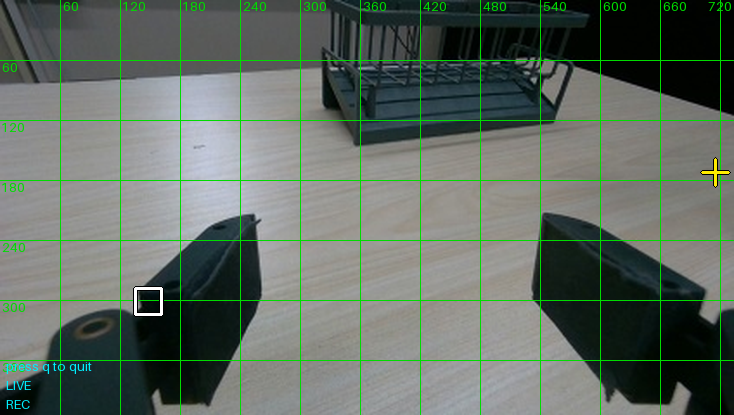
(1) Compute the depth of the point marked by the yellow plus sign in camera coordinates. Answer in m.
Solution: 0.333 m
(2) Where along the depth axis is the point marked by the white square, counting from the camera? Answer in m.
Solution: 0.064 m
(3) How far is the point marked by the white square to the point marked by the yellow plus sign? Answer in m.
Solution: 0.444 m
